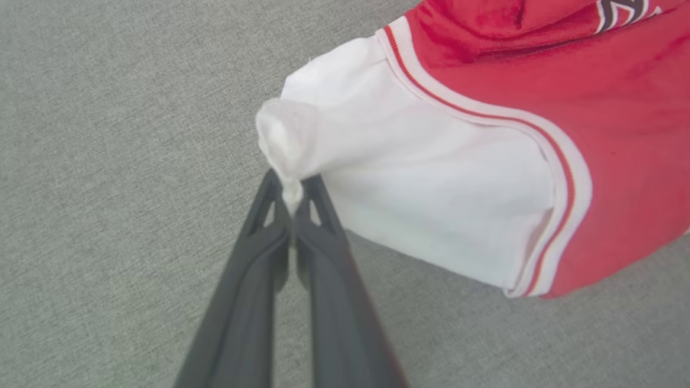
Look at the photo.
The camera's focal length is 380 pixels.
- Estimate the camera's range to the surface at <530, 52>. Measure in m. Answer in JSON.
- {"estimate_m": 0.200}
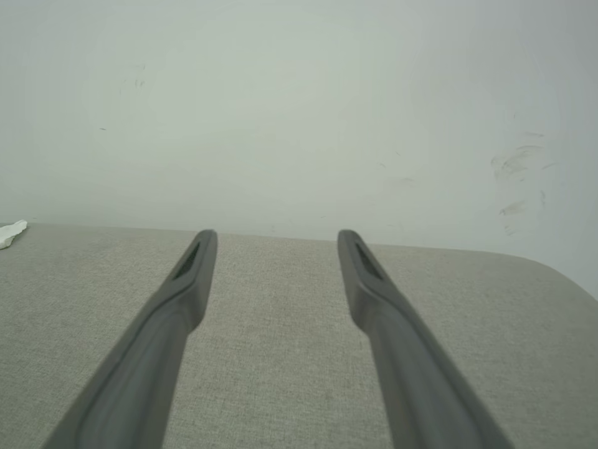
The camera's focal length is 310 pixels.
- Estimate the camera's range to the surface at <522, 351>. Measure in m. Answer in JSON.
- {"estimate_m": 0.304}
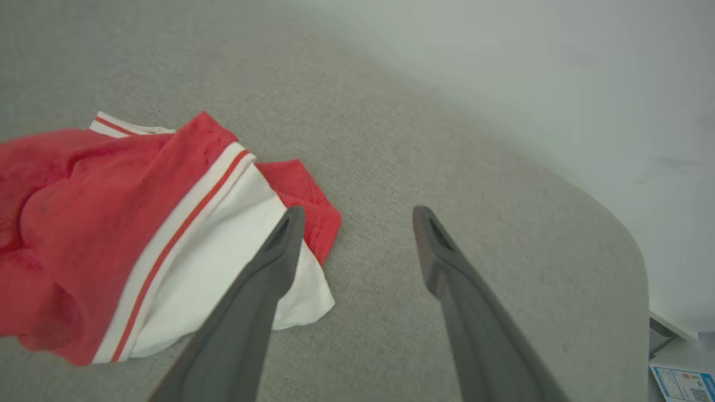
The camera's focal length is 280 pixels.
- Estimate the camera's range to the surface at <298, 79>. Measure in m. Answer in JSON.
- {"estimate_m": 0.294}
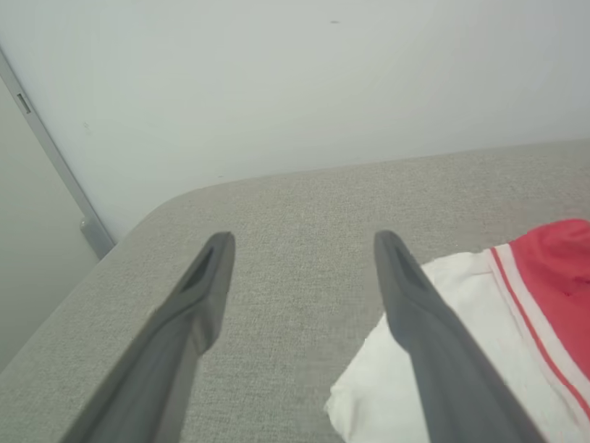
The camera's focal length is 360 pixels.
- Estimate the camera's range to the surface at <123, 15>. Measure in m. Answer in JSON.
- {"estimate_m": 0.590}
